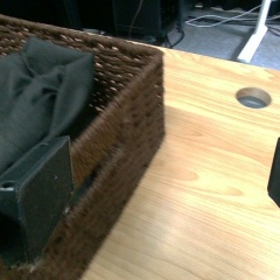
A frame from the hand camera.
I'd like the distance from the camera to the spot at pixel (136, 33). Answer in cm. 167.1 centimetres
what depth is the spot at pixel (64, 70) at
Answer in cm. 26.0 centimetres
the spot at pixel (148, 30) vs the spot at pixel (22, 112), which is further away The spot at pixel (148, 30)
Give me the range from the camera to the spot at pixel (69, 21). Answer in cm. 145.4 centimetres
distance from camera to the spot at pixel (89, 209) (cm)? 19.9 centimetres
